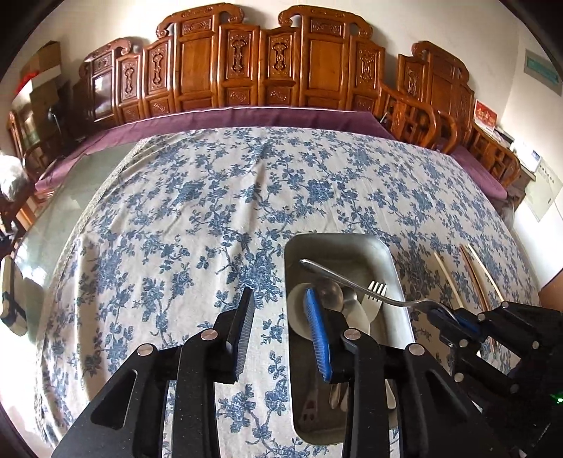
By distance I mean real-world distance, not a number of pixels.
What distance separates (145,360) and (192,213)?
0.944 ft

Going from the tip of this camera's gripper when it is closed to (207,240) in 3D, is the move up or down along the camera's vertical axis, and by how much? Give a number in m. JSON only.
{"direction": "up", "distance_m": 0.034}

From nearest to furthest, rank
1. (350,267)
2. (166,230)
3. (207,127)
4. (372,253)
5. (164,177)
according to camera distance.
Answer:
(372,253) → (350,267) → (166,230) → (164,177) → (207,127)

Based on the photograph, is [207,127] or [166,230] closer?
[166,230]

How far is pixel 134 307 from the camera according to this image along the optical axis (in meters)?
0.217

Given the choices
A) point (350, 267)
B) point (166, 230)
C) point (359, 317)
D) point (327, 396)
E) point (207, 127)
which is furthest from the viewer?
point (207, 127)

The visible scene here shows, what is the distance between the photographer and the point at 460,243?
310 mm

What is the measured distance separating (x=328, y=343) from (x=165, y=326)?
0.679ft

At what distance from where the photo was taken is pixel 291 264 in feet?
0.811

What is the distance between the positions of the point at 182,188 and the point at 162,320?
0.240 meters

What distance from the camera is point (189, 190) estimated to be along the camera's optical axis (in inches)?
13.90

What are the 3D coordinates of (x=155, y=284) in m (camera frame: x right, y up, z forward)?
(-0.161, -0.057, 0.240)

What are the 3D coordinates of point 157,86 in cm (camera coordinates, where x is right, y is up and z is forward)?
(-71.3, 88.4, 86.2)

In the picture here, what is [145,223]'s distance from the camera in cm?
30.2

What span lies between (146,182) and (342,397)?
0.480 meters

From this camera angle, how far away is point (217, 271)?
10.15 inches

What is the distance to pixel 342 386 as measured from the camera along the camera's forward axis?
177mm

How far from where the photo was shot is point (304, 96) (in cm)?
97.7

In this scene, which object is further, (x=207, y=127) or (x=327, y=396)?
(x=207, y=127)

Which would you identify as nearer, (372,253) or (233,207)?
(372,253)

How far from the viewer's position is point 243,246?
28.5cm

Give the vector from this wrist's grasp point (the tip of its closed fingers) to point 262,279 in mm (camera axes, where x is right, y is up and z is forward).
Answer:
(-22, -12, 126)

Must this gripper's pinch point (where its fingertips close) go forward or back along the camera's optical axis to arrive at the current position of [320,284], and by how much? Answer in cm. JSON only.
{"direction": "forward", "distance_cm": 9.5}

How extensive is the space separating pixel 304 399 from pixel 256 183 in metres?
0.329

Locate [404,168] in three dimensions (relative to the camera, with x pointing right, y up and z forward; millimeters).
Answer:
(303, 176, 452)

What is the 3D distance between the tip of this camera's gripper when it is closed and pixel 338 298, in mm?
105

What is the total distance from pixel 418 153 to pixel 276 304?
62.1cm
